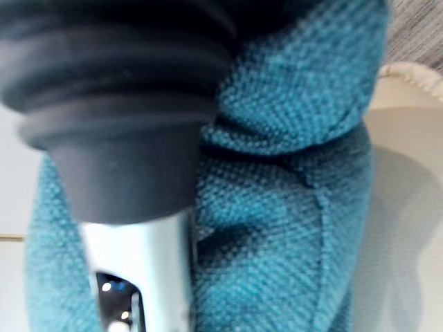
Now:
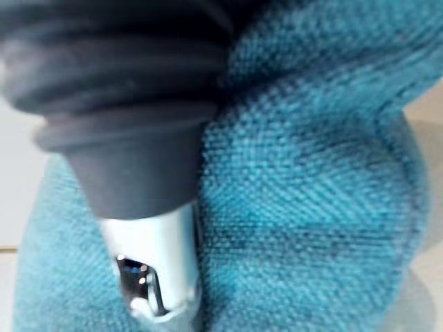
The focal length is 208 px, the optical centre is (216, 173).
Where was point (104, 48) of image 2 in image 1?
on the gripper
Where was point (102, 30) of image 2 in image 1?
on the gripper
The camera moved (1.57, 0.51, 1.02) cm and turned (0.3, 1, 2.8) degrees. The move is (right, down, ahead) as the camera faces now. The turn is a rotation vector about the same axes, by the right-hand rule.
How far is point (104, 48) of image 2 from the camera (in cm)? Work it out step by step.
Match in image 1: it moves with the camera, so can't triangulate
Estimated depth ≈ 5.5 cm
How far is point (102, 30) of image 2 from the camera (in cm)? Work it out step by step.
Match in image 1: it moves with the camera, so can't triangulate
Estimated depth ≈ 5.3 cm
